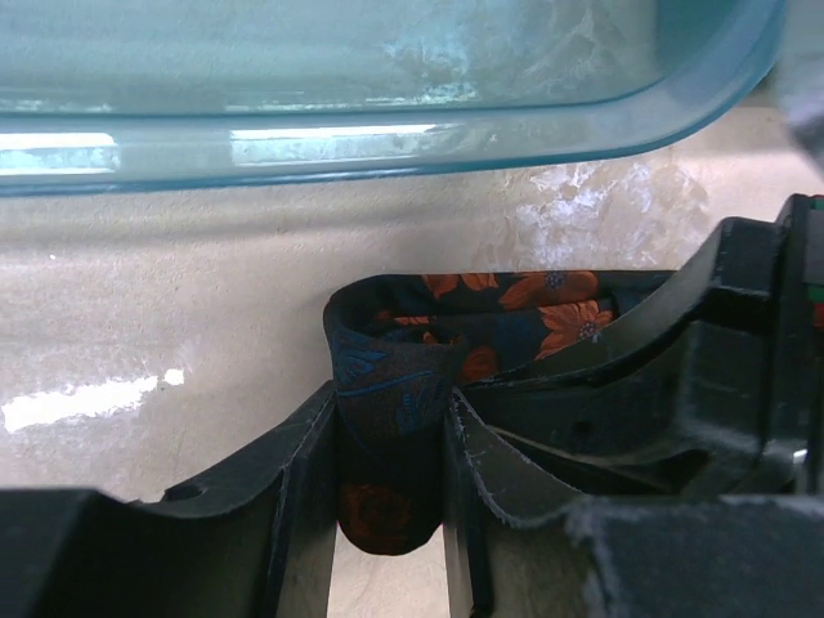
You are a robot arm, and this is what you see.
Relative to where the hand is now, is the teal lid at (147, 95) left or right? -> left
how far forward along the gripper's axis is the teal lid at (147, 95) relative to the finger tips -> Roughly 66 mm.
